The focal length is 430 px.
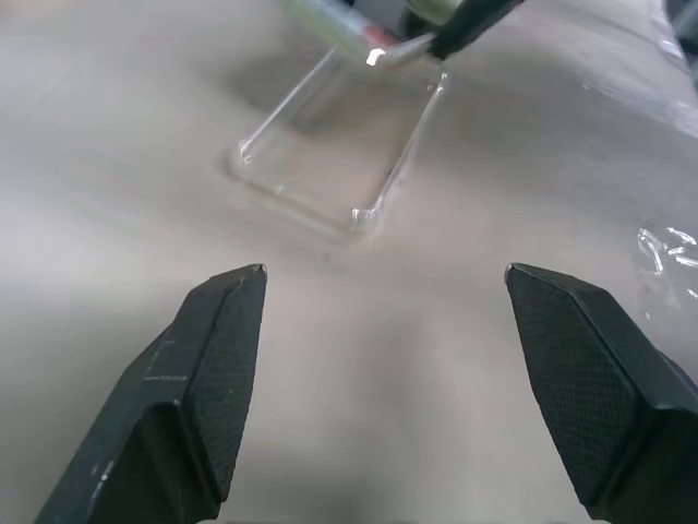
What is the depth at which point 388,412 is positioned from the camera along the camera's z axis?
11.5 cm

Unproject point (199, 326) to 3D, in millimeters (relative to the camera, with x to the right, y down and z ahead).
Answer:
(-24, 10, 69)

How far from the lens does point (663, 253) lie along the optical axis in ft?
0.618

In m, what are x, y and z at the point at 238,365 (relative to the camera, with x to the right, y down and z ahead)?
(-0.020, 0.018, 0.078)

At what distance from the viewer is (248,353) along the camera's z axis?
8.5 cm

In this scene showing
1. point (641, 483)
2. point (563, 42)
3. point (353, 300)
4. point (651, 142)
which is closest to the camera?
point (641, 483)

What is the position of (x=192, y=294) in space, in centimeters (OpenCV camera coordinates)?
(-2.9, 0.6, 7.8)

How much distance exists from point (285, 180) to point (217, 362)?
0.360ft

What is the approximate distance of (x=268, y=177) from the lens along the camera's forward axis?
16.6cm

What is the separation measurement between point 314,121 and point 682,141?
22.3 centimetres

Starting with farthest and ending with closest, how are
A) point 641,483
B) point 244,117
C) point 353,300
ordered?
point 244,117 → point 353,300 → point 641,483

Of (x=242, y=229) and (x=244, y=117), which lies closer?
(x=242, y=229)

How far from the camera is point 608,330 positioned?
67 millimetres

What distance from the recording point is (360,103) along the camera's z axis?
20.6 cm

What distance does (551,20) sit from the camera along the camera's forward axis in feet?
1.059

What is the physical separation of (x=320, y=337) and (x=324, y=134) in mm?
99

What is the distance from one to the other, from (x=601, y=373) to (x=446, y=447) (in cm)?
5.6

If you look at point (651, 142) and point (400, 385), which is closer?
point (400, 385)

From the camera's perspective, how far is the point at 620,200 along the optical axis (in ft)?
0.672

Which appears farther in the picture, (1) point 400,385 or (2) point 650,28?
(2) point 650,28

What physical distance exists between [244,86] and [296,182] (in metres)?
0.063

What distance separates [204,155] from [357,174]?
0.199 ft

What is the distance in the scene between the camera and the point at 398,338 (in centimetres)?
13.1
